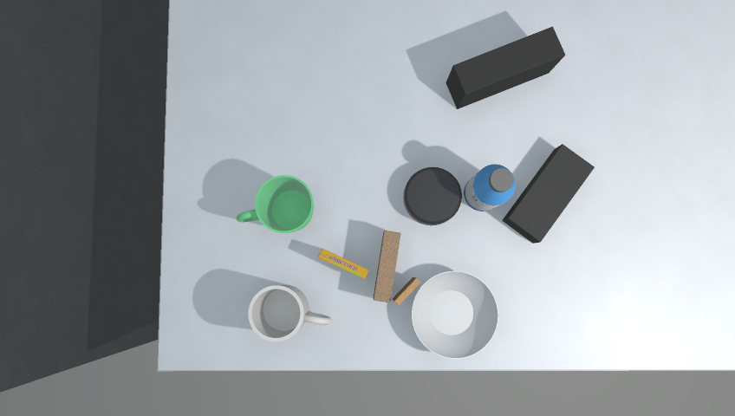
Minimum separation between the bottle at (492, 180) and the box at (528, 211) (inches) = 0.8
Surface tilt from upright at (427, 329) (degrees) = 41
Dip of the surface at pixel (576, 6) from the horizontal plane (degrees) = 0
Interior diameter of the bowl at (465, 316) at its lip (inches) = 4.8
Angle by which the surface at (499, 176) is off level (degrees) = 0
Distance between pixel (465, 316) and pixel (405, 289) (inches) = 4.8
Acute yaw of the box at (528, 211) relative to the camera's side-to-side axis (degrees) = 53
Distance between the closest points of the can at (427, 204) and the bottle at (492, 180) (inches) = 0.3
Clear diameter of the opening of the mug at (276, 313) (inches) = 2.6
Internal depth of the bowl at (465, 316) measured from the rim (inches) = 1.6
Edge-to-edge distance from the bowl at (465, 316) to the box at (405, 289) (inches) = 0.3
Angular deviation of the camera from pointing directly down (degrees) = 6
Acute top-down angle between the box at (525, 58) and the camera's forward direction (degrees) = 68
